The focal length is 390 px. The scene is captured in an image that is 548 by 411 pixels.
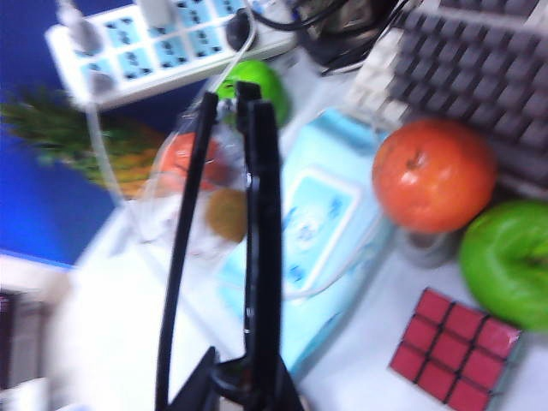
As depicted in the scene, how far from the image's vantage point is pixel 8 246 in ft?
1.765

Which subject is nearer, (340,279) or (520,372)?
(520,372)

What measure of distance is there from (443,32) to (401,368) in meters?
0.259

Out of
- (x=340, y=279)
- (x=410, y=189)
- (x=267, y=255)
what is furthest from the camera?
(x=340, y=279)

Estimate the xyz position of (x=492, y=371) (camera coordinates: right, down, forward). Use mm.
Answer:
(118, 92, 216)

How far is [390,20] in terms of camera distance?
0.361 meters

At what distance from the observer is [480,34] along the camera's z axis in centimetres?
29.7

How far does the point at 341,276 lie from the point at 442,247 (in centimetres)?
7.9

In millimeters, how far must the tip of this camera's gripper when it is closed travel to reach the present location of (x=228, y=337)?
322

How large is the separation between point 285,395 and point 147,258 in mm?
477

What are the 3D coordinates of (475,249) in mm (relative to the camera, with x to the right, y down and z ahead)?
(119, 27, 236)

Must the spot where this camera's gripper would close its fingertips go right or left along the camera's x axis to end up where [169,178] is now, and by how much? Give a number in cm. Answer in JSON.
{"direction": "left", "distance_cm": 10.8}

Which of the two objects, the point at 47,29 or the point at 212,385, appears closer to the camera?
the point at 212,385

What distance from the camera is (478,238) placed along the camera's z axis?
23.7 centimetres

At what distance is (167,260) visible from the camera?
496 millimetres

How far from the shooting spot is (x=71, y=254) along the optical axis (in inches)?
23.66

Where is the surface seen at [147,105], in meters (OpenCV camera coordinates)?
(-0.181, -0.136, 0.538)

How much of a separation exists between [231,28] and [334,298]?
0.321 metres

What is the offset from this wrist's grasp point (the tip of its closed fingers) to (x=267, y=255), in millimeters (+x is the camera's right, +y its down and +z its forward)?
(7, -27, -18)

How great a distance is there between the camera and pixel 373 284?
331mm

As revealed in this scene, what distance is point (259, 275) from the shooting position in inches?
3.07

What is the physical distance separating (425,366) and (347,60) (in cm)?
30.7

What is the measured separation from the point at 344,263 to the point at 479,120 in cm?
14.4

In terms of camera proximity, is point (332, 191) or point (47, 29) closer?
point (332, 191)

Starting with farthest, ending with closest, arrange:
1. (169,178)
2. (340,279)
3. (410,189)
1. (169,178)
2. (340,279)
3. (410,189)

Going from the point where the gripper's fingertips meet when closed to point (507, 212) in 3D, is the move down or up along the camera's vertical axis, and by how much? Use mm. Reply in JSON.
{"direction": "up", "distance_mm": 32}

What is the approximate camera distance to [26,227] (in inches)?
21.28
